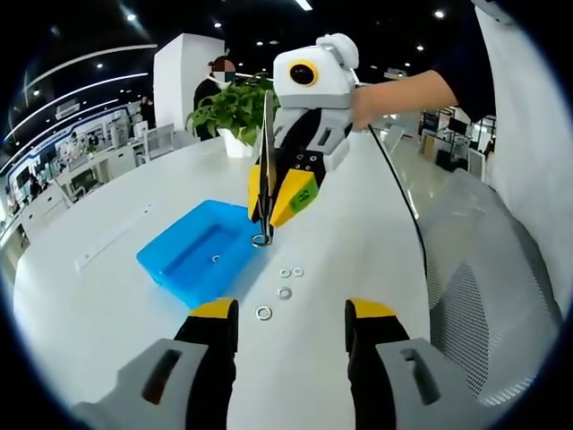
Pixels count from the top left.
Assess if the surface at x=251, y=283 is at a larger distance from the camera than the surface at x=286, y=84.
Yes.
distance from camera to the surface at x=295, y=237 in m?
About 0.311 m.
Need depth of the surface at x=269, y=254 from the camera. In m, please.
About 0.278 m.
